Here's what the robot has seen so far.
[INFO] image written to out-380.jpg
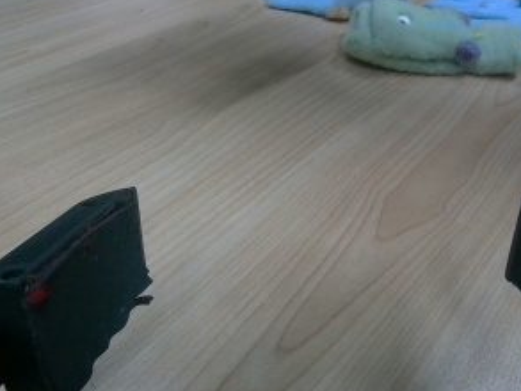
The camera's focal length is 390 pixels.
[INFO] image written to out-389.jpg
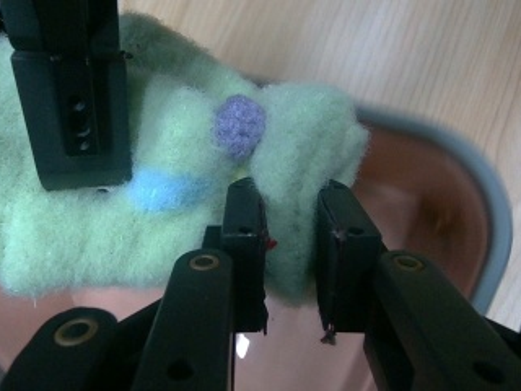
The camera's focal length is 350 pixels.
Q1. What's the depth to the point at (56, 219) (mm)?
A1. It's roughly 91 millimetres from the lens.

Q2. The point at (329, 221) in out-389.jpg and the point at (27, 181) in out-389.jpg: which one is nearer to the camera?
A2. Closer: the point at (329, 221) in out-389.jpg

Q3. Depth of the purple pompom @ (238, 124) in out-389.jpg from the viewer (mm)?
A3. It's roughly 97 millimetres from the lens.

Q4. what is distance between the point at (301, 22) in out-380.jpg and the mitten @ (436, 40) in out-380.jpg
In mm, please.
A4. Estimated: 116 millimetres.

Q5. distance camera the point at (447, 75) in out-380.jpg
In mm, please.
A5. The camera is 241 millimetres from the point at (447, 75) in out-380.jpg.

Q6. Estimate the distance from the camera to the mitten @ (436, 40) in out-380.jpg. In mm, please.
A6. It's 230 millimetres away.

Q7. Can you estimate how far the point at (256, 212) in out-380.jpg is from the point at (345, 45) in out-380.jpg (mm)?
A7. Close to 148 millimetres.

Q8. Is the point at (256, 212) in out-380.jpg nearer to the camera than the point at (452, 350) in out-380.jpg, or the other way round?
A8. The point at (452, 350) in out-380.jpg sits closer.

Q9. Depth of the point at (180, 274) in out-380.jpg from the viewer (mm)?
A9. Looks like 144 millimetres.

